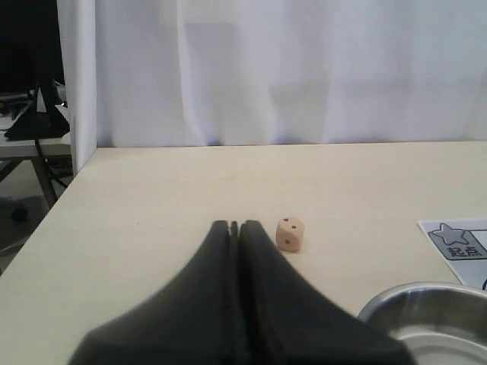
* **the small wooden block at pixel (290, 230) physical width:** 2.9 cm.
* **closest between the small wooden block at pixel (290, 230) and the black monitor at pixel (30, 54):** The small wooden block.
